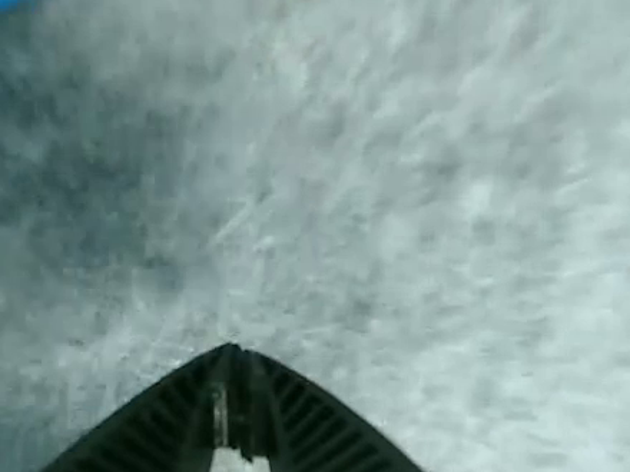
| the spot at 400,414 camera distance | 15 centimeters |
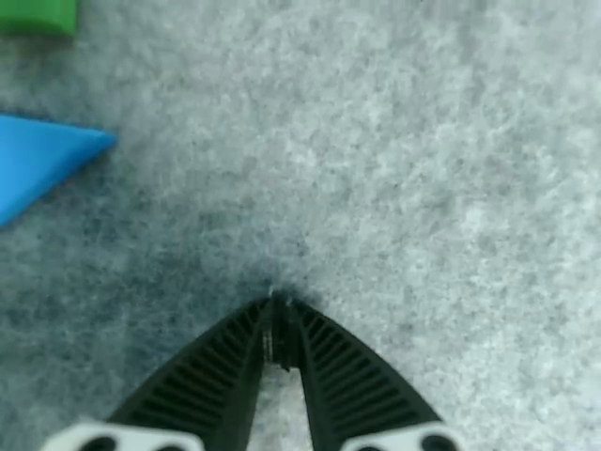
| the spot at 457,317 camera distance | 12 centimeters |
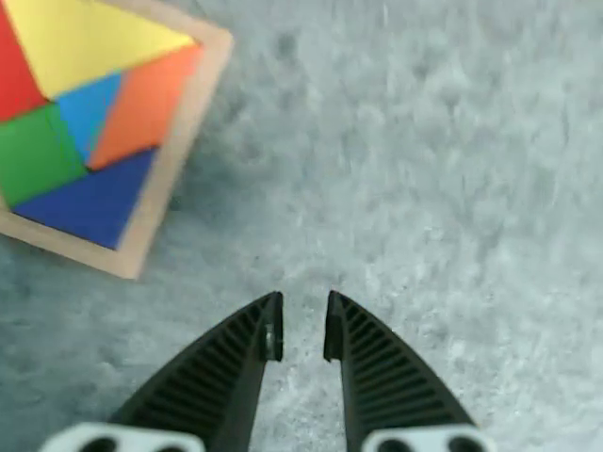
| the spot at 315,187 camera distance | 20 centimeters |
